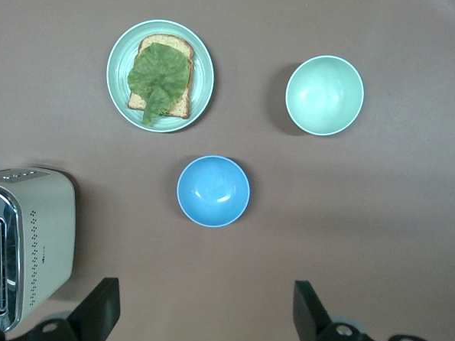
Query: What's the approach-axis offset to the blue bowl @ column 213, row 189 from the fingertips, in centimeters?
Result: 43.2 cm.
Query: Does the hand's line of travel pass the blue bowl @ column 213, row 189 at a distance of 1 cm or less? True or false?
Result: False.
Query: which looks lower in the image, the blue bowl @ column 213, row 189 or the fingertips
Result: The fingertips.
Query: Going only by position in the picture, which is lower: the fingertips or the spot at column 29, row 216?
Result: The fingertips.
